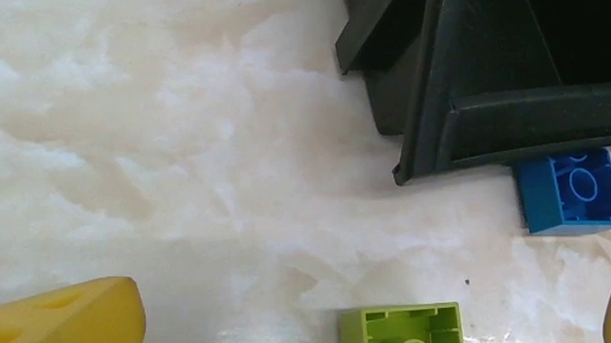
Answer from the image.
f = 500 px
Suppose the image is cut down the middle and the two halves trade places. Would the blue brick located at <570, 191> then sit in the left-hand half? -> yes
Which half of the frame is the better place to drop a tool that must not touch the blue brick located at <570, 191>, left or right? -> left
